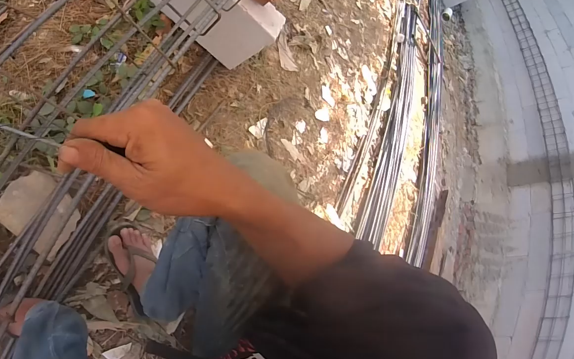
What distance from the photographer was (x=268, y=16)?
2.133ft

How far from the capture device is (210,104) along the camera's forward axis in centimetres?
76.8

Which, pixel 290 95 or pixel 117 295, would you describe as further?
pixel 290 95

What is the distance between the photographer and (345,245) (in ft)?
1.20

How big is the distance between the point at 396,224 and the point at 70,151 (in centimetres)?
148.4

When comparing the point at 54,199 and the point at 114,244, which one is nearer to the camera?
the point at 54,199

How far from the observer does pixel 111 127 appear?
180 millimetres

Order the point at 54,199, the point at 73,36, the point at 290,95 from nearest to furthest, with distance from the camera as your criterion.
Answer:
the point at 54,199 → the point at 73,36 → the point at 290,95

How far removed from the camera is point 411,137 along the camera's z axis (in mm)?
1592

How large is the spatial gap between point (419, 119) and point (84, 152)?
1.85 metres

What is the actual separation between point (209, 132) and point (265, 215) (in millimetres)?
559

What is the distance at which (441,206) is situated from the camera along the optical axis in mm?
1825

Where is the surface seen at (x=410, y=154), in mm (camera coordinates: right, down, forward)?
(690, -116, 1589)

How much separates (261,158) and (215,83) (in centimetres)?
47.2

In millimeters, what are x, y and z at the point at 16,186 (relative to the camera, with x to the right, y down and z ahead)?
(-475, 34, 388)

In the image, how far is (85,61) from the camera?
0.52 meters

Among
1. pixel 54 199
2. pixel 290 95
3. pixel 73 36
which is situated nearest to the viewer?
pixel 54 199

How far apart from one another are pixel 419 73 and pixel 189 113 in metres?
1.70

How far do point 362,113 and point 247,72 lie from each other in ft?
2.04

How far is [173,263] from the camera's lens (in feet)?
1.59

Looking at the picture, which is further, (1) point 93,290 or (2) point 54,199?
(1) point 93,290

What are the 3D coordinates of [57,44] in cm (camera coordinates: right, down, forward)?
(-48.4, -28.3, 46.5)

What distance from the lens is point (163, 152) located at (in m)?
0.19
